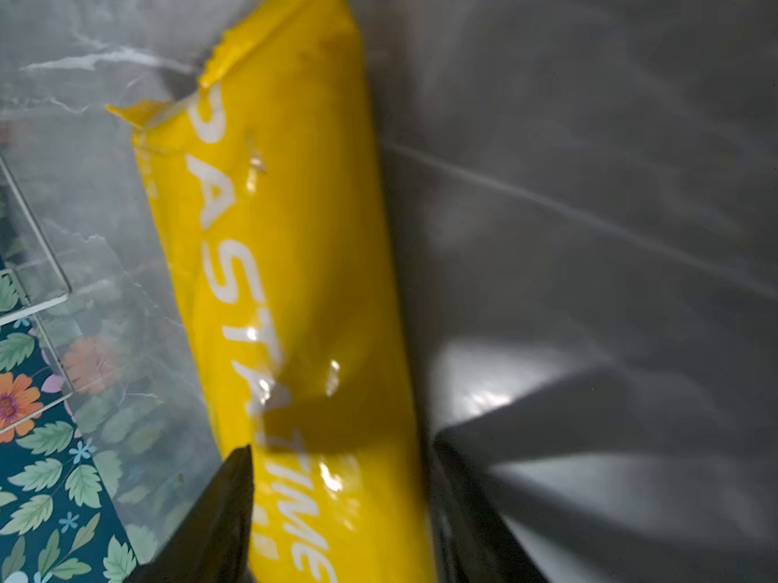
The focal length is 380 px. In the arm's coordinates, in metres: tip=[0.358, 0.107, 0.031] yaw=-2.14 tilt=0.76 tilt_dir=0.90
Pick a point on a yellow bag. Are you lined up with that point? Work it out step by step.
Yellow bag: at (258, 160)
Spot straight below the gripper: (334, 464)
Error right in the image ≈ -0.012 m
Error up in the image ≈ 0.069 m
Image right, in the arm's axes = (cos(yaw), sin(yaw)) = (cos(-2.14), sin(-2.14)) = (-0.539, -0.842)
Image up, in the arm's axes = (-sin(yaw), cos(yaw)) = (0.842, -0.539)
Move = error right · image right + error up · image up = -0.012 · (-0.539, -0.842) + 0.069 · (0.842, -0.539) = (0.065, -0.027) m
Target = tip + move = (0.358, 0.107) + (0.065, -0.027) = (0.423, 0.080) m
Distance to move = √(0.065² + (-0.027)²) = 0.070 m
Lined up (within 0.02 m)? 0.070 ≥ 0.02, so no
